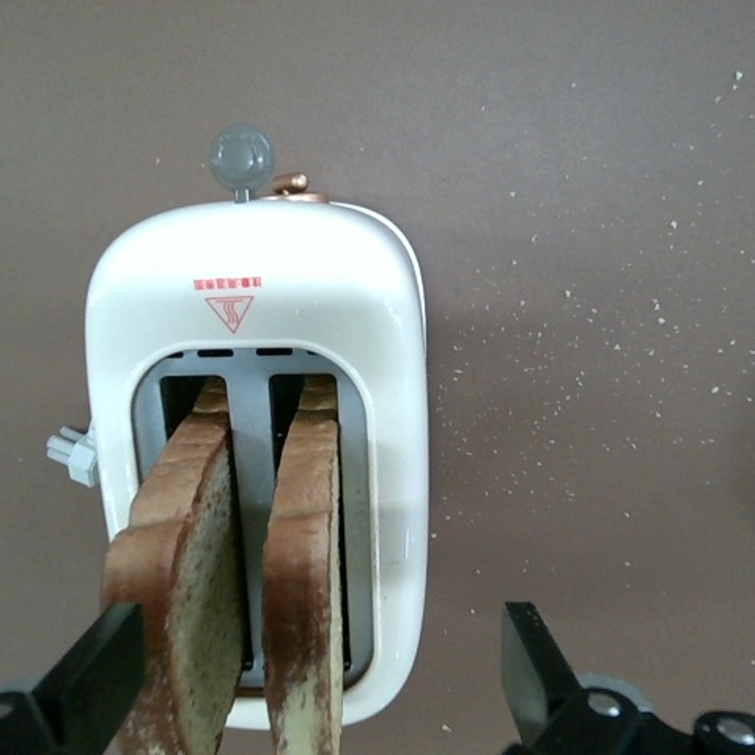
end effector aim correction toward the toaster near x=254, y=291: Left 2.7 centimeters, up 9.0 centimeters
fingers to the toaster near x=254, y=291 forward along the approach axis: 5.5 centimeters
the bread slice near x=302, y=606 depth (from camera): 16.2 centimeters
the bread slice near x=302, y=606 lateral offset from the fingertips: Left 0.6 centimeters
